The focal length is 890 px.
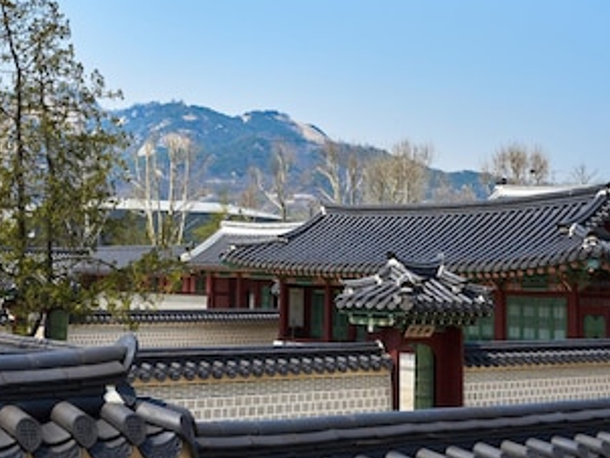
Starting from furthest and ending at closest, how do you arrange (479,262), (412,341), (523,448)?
1. (479,262)
2. (412,341)
3. (523,448)

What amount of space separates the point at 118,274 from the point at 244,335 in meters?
13.3

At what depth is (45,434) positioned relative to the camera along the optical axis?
374cm

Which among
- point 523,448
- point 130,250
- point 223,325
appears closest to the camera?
point 523,448

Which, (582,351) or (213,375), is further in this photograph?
(582,351)

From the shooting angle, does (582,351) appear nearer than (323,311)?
Yes

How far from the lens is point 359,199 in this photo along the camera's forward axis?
58656 mm

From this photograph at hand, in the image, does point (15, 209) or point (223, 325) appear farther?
point (223, 325)

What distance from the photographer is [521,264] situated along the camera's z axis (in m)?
22.1

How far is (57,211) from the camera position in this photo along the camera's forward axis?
15351mm

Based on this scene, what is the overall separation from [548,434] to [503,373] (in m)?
11.2

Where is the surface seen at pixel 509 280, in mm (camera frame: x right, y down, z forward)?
(5206, 1289, 23580)

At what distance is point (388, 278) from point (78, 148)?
19.7ft

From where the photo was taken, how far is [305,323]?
90.2 feet

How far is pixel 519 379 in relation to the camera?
56.5 ft

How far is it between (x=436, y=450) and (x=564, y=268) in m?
17.4

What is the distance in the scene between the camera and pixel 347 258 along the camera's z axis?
25.7 m

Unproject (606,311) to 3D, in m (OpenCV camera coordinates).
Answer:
(7.55, 2.02, 23.45)

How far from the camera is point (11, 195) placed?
49.8 ft

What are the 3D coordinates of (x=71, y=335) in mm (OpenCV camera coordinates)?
(-5962, 2724, 22469)

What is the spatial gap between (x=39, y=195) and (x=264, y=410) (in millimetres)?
5425

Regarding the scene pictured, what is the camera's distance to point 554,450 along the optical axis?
5.76m

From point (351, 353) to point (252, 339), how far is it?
46.7ft
